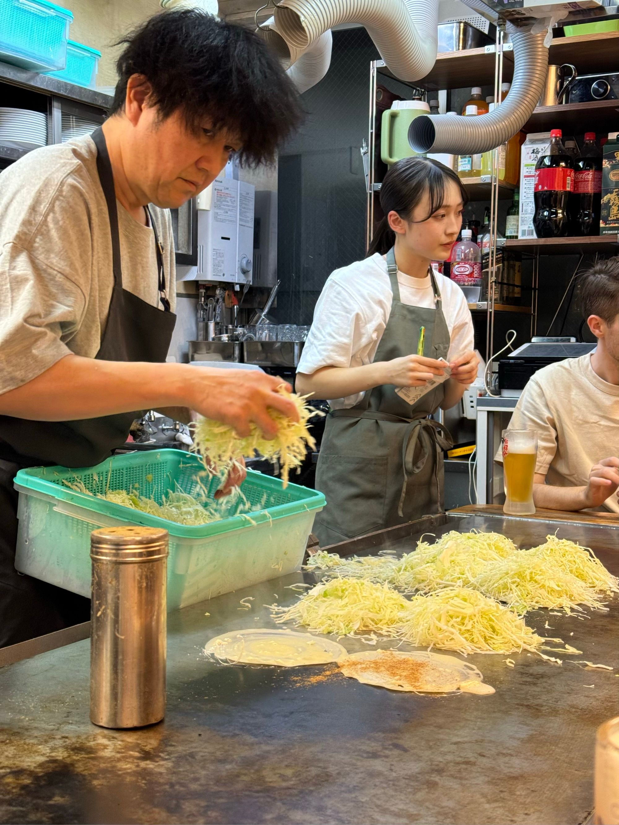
[request] Does the width of the stainless steel seasoning shaker exceed 0.1 m?
[reply] no
[request] How long is the stainless steel seasoning shaker, measured along its longest visible side, in meters?
[reply] 0.22
[request] How long is it, the glass of beer seen at (519, 470), in meters?
[reply] 0.16
[request] As seen in the photo, which lies farther from the camera: the clear plastic tub seen at (191, 546) or the stainless steel seasoning shaker?
[reply] clear plastic tub
